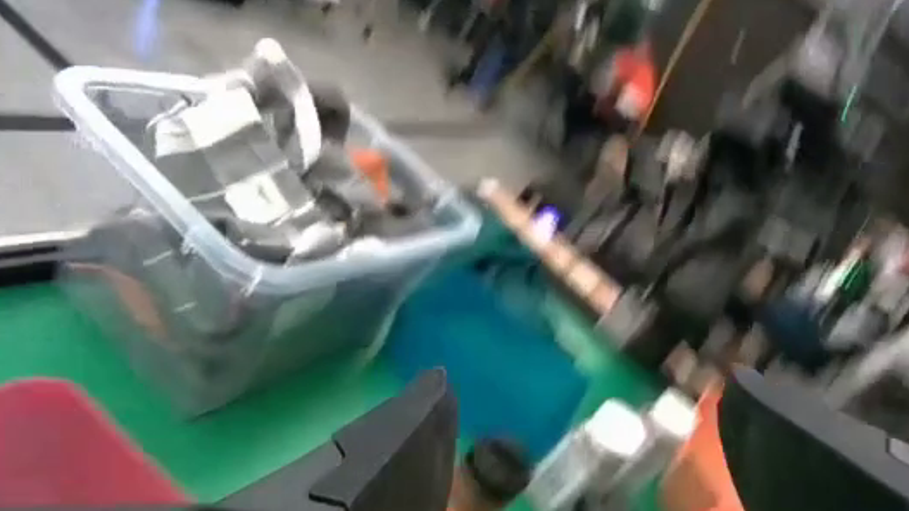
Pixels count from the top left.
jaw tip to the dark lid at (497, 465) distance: 259 millimeters
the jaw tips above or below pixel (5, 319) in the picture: below
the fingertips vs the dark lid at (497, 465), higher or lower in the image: higher
